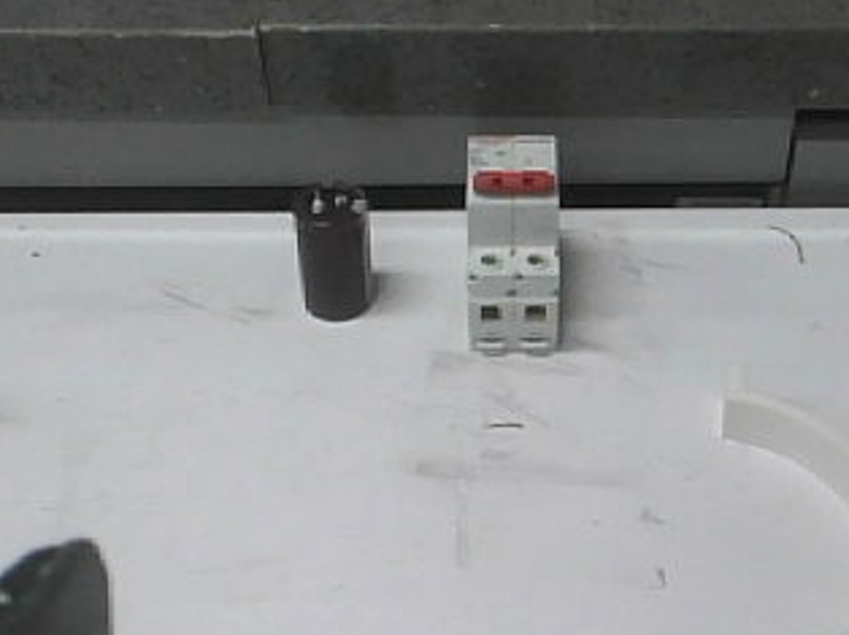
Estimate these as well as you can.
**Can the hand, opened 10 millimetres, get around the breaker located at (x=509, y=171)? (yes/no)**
no

